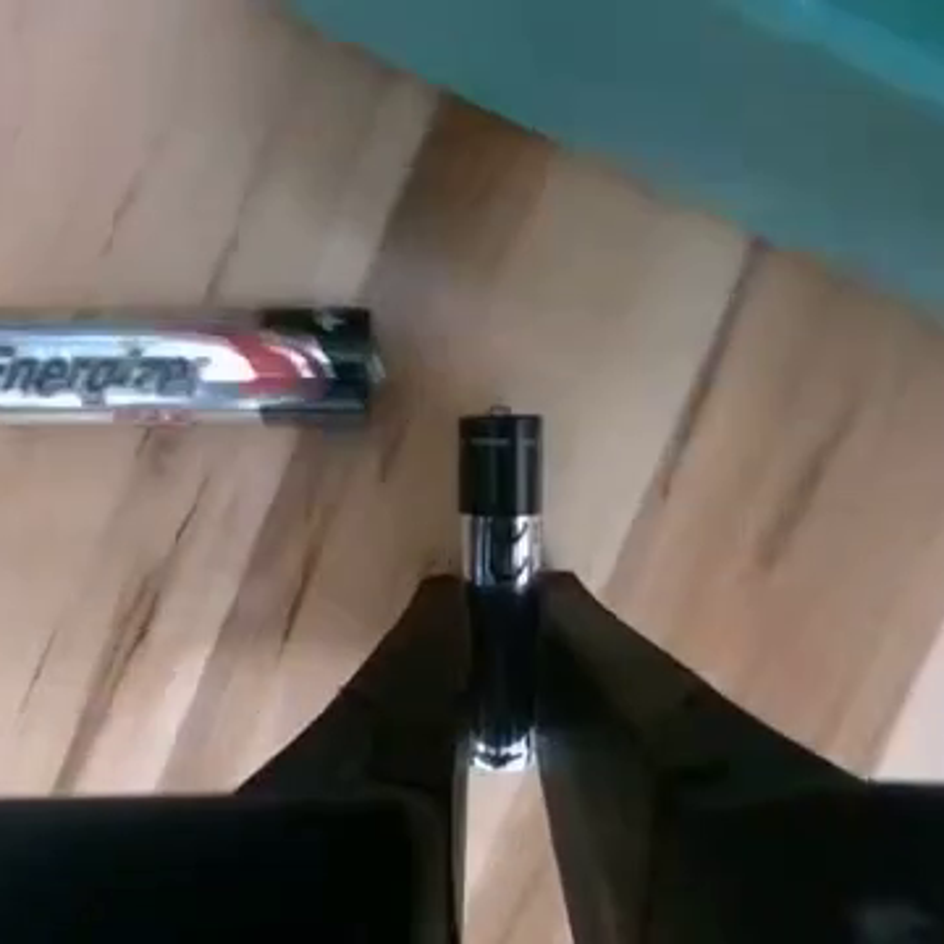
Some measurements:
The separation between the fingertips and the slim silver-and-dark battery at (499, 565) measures 1.9 cm.
